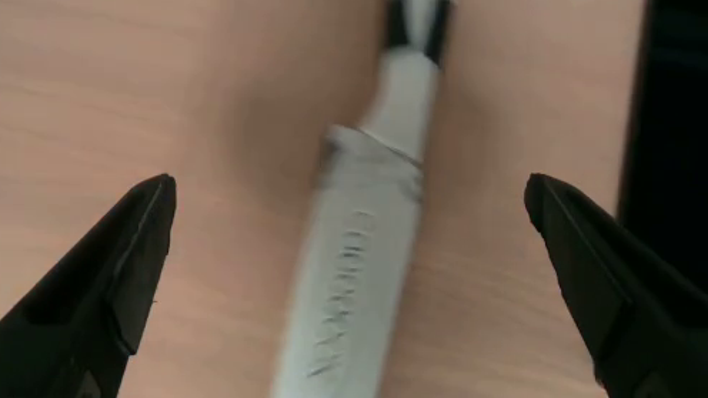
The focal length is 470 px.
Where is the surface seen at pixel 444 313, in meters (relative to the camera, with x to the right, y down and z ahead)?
(0.039, 0.049, 0.205)

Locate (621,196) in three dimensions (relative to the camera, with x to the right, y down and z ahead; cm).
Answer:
(12.0, -0.1, 21.8)

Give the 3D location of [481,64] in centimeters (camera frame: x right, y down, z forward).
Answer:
(6.1, -6.5, 22.9)

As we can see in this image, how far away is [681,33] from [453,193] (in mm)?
139

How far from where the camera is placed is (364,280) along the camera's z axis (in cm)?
19.5

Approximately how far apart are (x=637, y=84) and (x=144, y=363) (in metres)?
0.260

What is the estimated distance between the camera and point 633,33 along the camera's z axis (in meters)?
0.235

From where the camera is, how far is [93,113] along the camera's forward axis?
8.57 inches

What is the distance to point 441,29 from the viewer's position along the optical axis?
0.222 metres

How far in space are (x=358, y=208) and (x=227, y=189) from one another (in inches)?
2.47

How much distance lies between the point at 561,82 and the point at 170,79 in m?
0.190

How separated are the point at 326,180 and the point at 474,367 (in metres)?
0.102

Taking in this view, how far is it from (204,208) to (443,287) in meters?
0.113

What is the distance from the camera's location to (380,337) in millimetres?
196

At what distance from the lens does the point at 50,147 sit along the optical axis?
0.700 feet

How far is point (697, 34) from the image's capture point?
23.5cm

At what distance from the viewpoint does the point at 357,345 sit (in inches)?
7.48

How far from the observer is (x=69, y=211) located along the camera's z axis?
0.207 m
